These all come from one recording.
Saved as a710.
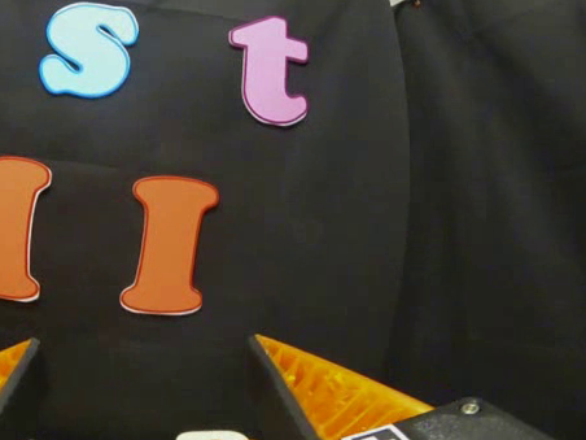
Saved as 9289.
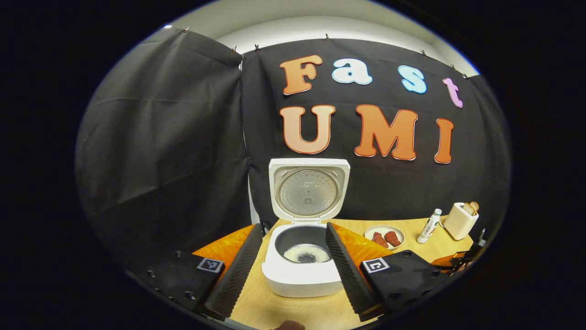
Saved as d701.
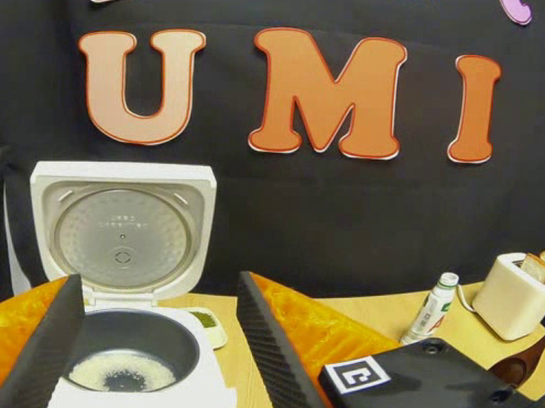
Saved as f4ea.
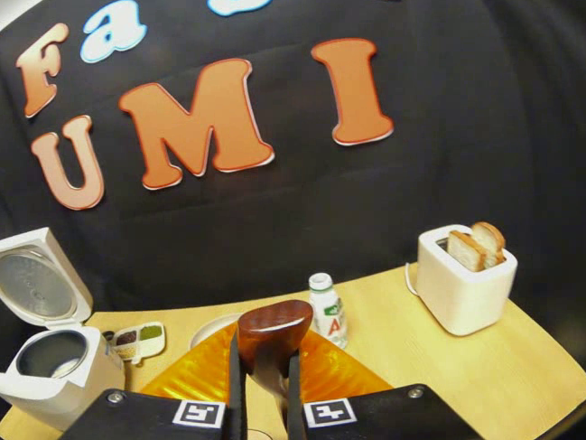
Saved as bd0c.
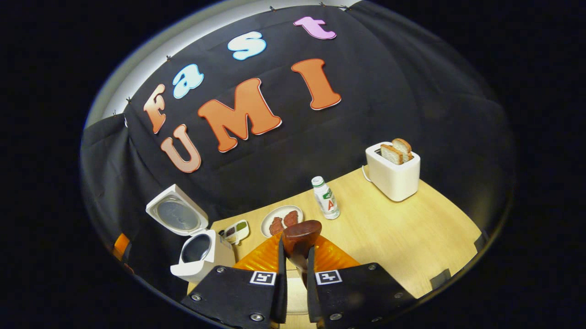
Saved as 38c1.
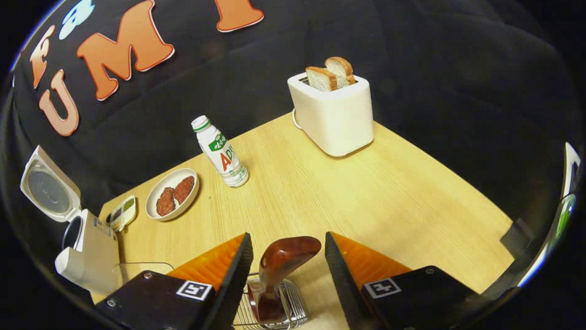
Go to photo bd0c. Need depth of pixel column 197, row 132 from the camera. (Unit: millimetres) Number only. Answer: 622
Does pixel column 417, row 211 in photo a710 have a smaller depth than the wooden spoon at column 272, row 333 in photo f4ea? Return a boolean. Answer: false
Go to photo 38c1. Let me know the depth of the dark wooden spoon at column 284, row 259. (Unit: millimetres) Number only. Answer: 93
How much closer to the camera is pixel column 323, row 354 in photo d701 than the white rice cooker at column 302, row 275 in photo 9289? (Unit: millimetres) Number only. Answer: 123
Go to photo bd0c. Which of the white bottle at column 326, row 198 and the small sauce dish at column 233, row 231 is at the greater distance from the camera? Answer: small sauce dish
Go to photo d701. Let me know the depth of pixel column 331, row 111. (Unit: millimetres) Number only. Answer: 732
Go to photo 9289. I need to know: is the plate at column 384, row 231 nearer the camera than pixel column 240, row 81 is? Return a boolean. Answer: true
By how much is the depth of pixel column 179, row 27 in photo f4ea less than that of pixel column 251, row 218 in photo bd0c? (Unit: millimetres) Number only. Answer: 190
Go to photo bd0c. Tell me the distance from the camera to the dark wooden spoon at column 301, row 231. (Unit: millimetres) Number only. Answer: 106
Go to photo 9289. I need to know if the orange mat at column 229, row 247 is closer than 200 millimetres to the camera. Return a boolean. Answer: true
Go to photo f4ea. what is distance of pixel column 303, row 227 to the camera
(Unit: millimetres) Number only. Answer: 737
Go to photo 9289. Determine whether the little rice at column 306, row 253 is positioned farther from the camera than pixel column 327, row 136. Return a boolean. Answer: false
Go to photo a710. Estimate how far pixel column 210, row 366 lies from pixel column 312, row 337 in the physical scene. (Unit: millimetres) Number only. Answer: 227
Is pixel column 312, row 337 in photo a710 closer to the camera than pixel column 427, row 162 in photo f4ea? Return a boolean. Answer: false
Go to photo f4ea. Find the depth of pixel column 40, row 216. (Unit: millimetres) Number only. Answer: 702
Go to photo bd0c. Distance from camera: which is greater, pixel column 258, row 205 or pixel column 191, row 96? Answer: pixel column 258, row 205
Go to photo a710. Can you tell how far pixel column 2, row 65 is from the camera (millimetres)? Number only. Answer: 592
